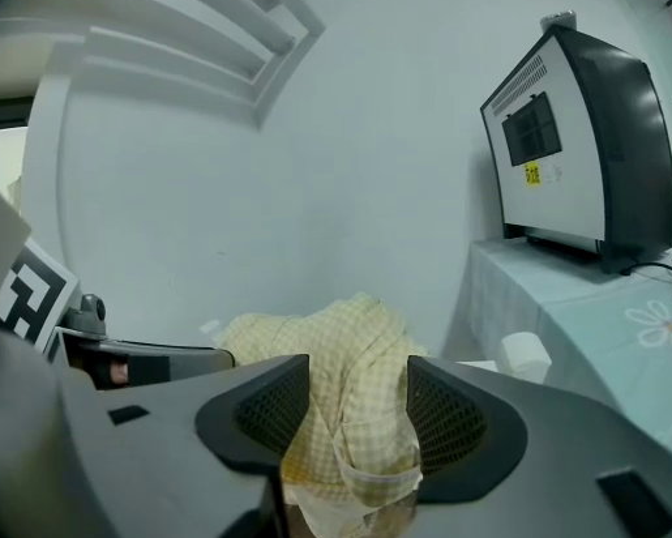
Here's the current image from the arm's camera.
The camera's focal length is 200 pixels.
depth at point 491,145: 46 cm
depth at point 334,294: 105 cm
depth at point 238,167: 86 cm
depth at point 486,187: 61 cm
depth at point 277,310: 101 cm
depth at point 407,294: 88 cm
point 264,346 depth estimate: 16 cm
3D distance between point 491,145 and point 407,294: 69 cm
